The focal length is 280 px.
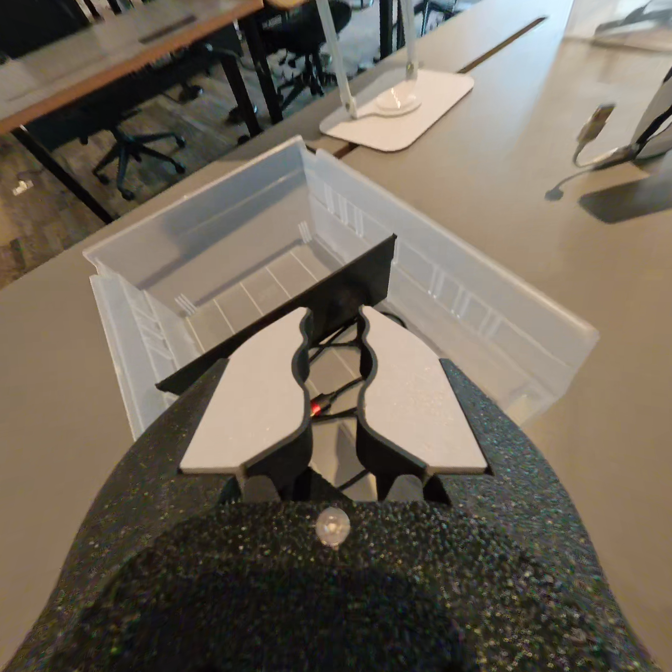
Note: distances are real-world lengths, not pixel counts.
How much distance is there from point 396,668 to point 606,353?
283mm

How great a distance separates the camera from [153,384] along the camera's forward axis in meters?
0.18

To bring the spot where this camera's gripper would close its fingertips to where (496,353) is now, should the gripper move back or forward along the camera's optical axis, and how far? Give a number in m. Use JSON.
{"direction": "forward", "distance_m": 0.050}

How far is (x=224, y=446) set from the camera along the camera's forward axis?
6.6 centimetres

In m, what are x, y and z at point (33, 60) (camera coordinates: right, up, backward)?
(-1.353, 1.232, -1.259)

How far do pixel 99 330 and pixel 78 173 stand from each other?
2906 millimetres

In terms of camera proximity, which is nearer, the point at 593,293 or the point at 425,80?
the point at 593,293

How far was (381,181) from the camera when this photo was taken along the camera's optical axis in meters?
0.37

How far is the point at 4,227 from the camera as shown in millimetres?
2018

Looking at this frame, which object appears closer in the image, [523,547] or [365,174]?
[523,547]

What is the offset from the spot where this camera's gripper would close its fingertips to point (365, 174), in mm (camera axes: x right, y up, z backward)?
(42, 209, -243)

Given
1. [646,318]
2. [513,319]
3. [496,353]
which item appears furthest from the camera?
[646,318]

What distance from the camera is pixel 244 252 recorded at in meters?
0.30

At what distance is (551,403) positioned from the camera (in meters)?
0.17

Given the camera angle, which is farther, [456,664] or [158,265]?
[158,265]

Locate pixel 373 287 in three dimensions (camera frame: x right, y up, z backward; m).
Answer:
(0.033, 0.043, -0.249)

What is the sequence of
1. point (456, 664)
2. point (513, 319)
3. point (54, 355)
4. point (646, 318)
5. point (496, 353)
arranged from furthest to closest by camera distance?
point (54, 355)
point (646, 318)
point (496, 353)
point (513, 319)
point (456, 664)

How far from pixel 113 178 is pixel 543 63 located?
2.70 metres

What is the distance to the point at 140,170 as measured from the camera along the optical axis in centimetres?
208.3

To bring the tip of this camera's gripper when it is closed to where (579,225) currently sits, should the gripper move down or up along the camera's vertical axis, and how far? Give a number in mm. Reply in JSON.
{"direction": "up", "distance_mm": 101}

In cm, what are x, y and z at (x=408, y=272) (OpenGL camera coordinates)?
(5.9, 5.1, -22.8)

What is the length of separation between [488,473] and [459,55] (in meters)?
0.72

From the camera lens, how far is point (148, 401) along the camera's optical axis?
166mm

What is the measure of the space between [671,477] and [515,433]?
0.22 meters

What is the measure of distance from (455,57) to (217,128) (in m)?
2.37

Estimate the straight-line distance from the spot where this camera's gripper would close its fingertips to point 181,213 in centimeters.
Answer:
19.4

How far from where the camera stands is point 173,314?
0.29 m
